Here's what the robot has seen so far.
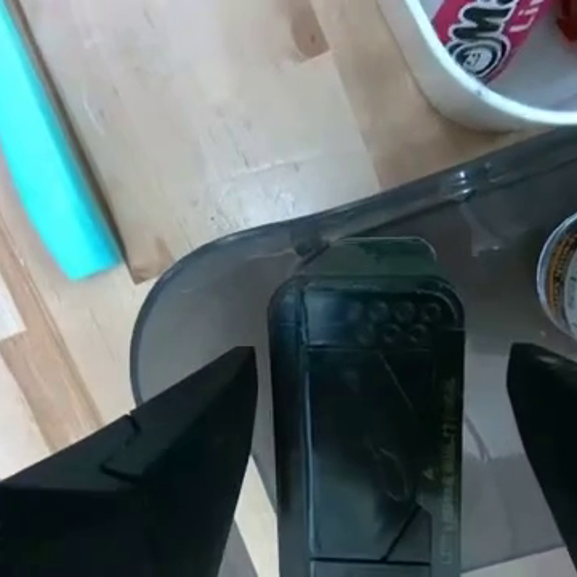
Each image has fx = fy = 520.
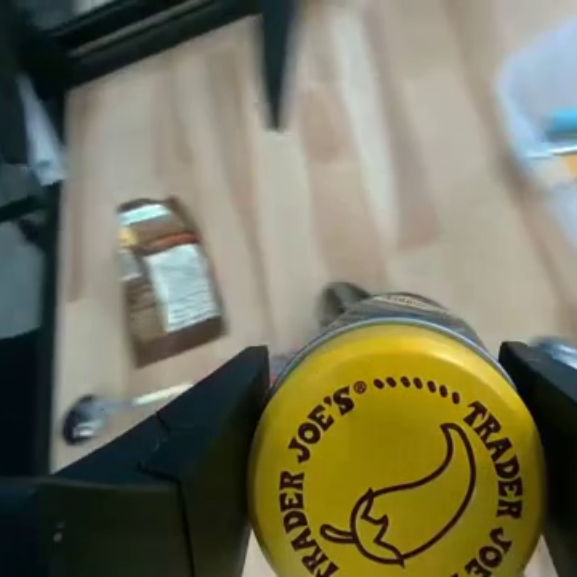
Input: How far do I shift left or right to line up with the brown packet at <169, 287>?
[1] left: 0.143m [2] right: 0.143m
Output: [1] left: 0.143m
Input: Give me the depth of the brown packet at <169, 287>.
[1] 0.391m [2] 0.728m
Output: [1] 0.391m
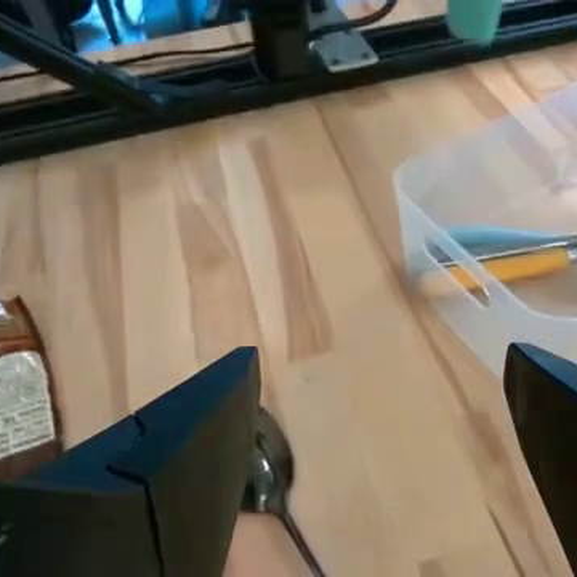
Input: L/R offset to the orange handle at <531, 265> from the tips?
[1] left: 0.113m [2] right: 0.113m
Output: [2] right: 0.113m
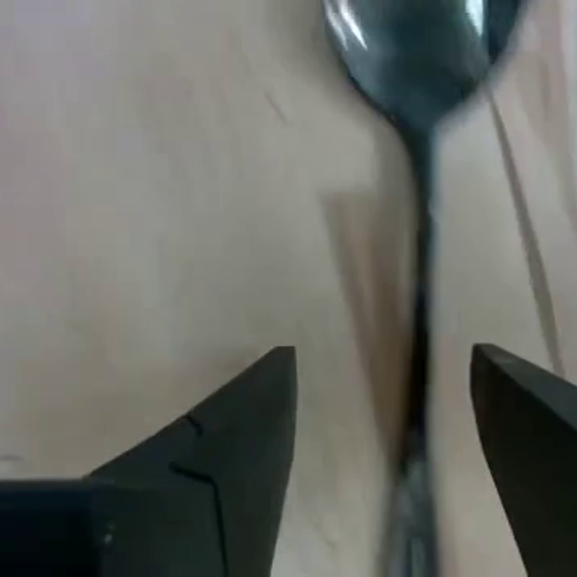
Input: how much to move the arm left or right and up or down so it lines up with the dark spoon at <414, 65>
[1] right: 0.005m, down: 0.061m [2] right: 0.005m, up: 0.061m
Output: [2] right: 0.005m, up: 0.061m
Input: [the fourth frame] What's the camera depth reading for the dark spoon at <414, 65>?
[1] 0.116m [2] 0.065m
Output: [1] 0.116m
